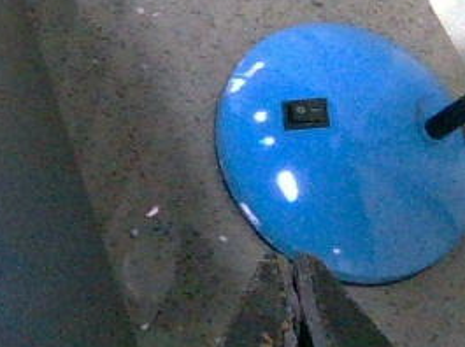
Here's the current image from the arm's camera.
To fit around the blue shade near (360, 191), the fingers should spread 0.136 metres.
